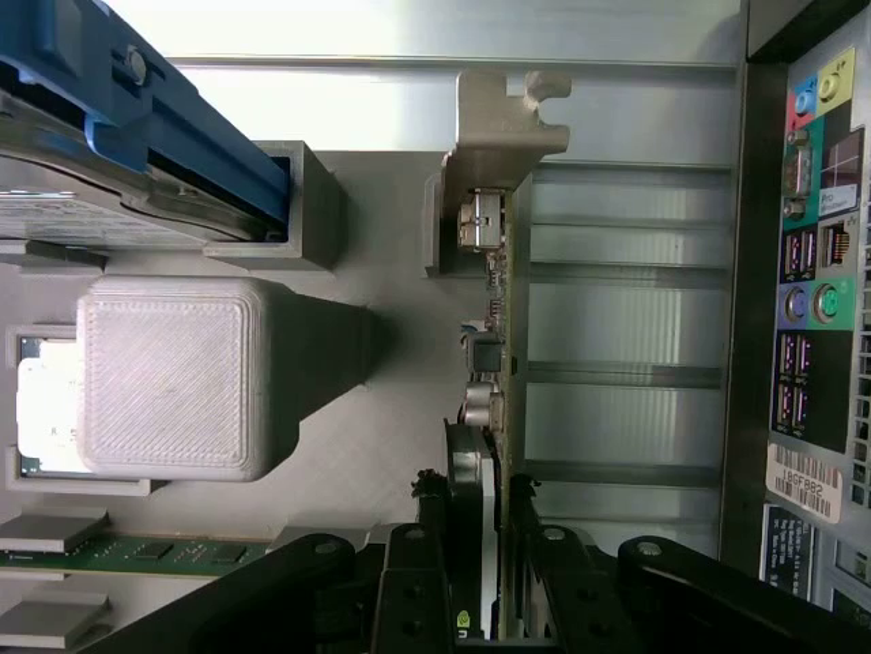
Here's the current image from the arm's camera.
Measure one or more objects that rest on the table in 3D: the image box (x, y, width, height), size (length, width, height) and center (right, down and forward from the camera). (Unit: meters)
white plastic box: [76, 277, 289, 204]; [0.028, 0.027, 0.143]; [-0.034, 0.007, 0.143] m

